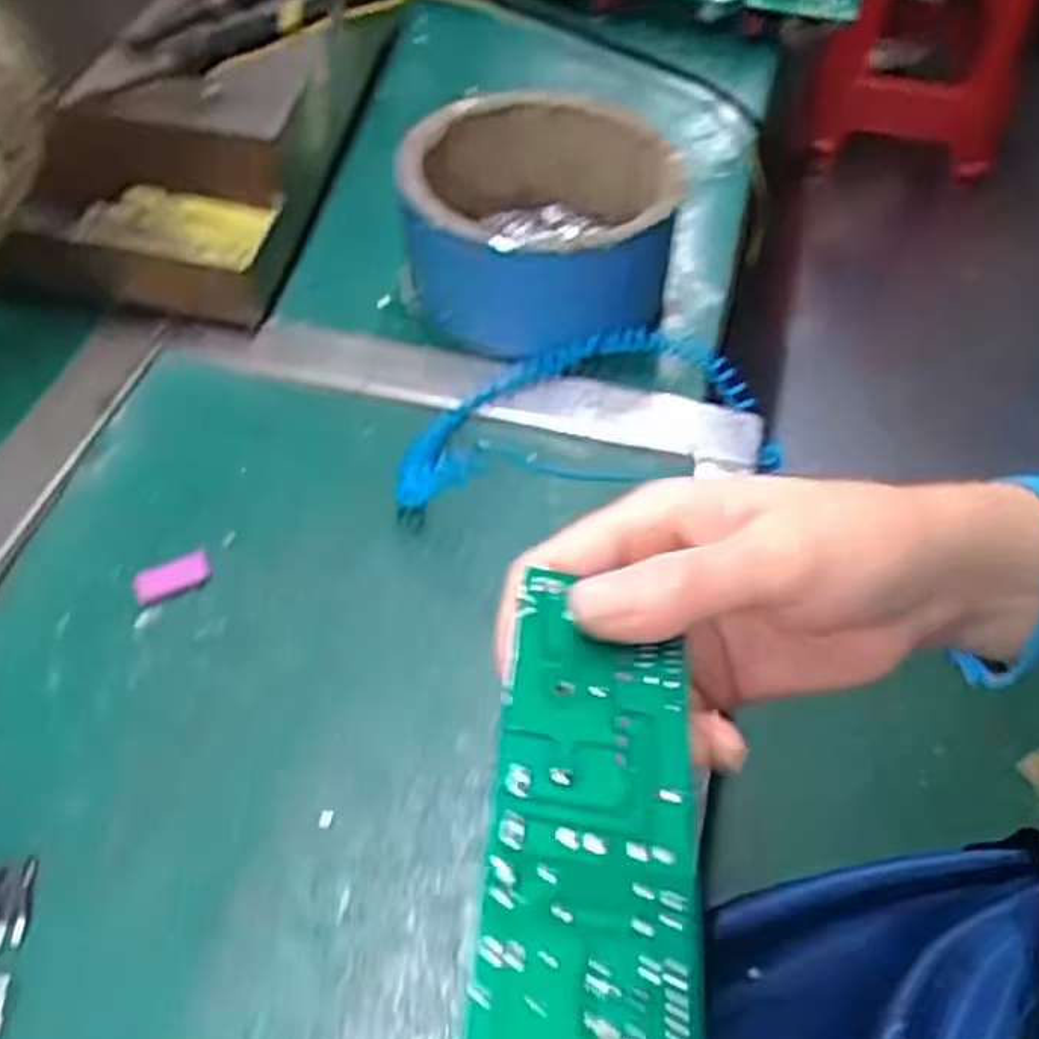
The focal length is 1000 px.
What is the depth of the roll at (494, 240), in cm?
44.6
